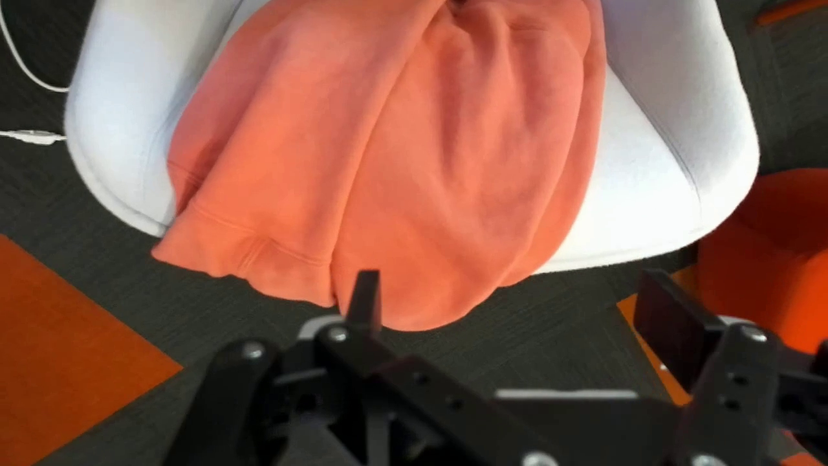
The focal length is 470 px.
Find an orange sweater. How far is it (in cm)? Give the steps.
Pixel: (386, 138)
Endpoints: (169, 165), (592, 165)
Size in pixels = 592 - 169 = 423 px
True size ≈ 29.2 cm
Depth = focal length × true size / size in pixels = 470 × 29.2 / 423 = 32.4 cm
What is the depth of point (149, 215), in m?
0.33
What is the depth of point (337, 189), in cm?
28.8
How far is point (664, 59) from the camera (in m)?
0.45
